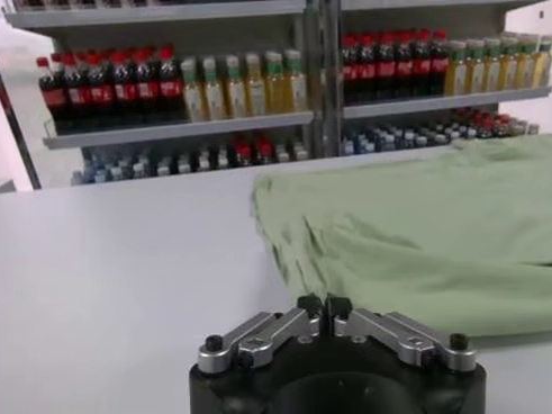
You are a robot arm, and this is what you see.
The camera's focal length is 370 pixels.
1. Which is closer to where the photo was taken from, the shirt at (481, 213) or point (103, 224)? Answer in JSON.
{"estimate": "shirt at (481, 213)"}
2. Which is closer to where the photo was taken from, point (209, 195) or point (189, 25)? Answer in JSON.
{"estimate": "point (209, 195)"}
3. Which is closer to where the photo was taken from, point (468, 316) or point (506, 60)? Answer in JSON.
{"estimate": "point (468, 316)"}
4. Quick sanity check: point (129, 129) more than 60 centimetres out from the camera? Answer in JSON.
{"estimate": true}
